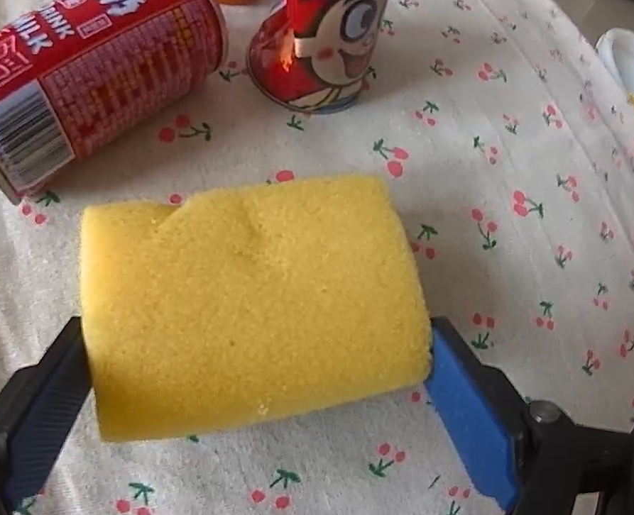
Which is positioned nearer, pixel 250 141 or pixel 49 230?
pixel 49 230

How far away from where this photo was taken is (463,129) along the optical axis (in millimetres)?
177

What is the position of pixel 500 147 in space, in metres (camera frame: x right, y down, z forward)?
(0.084, -0.047, 0.179)

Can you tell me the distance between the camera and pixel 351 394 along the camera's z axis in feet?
0.33

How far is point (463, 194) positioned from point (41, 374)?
15.3 cm

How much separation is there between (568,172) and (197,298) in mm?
184

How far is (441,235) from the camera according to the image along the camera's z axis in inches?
6.11

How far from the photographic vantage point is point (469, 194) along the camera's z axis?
165 mm

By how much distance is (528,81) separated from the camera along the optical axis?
0.20 meters

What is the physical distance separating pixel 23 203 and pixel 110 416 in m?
0.08

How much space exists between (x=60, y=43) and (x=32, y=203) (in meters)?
0.06

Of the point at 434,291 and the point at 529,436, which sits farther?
the point at 434,291

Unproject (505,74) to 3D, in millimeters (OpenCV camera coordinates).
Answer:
(102, -92, 200)

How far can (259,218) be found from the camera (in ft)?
0.35

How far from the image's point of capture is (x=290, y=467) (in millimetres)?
117

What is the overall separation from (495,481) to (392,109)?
0.14 meters

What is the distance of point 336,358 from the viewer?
9.9 centimetres

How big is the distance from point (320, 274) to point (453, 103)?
0.12 metres

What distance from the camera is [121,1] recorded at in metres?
0.10

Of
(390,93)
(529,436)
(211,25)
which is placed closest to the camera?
(529,436)

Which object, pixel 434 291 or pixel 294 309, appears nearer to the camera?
pixel 294 309

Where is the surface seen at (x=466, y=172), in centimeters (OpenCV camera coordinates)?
(6.2, -3.3, 16.9)

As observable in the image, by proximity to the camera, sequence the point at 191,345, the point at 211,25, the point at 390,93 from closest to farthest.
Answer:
the point at 191,345 < the point at 211,25 < the point at 390,93
